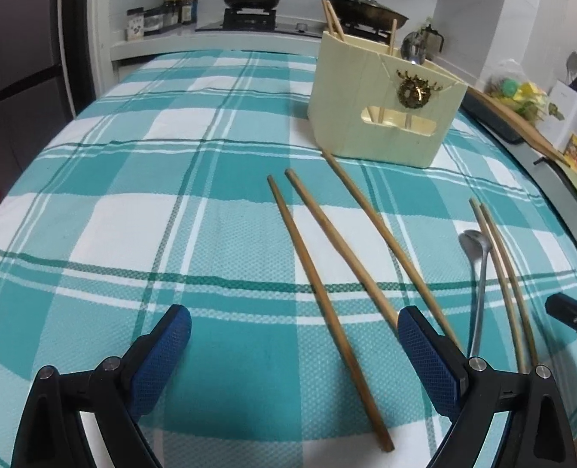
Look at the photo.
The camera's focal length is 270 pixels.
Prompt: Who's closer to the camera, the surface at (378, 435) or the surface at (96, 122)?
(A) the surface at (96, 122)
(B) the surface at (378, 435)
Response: B

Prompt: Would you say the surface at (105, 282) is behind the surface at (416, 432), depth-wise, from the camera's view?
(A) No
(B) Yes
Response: B

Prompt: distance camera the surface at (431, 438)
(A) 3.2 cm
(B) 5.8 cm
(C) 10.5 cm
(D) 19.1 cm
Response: C

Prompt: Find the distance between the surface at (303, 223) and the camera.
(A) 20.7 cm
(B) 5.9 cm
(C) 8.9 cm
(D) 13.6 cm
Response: A

